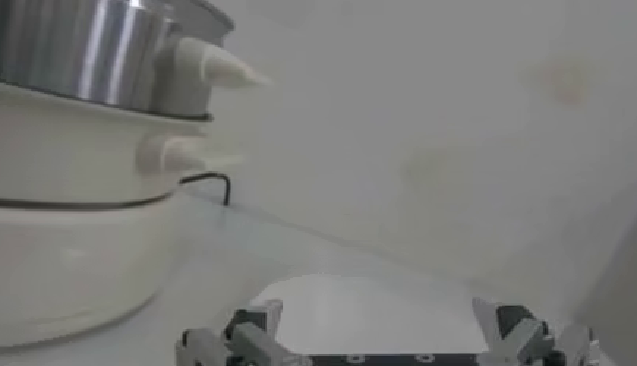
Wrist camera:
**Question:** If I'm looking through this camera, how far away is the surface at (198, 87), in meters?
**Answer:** Looks like 0.314 m.

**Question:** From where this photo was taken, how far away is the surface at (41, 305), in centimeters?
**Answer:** 27.5 cm.

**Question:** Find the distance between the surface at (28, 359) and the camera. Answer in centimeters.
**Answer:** It's roughly 28.5 cm from the lens.

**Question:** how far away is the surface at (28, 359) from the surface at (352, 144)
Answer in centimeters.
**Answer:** Close to 48.0 cm.

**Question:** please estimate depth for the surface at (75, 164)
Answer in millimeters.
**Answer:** Estimated at 262 mm.

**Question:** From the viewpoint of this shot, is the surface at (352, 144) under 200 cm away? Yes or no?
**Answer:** yes

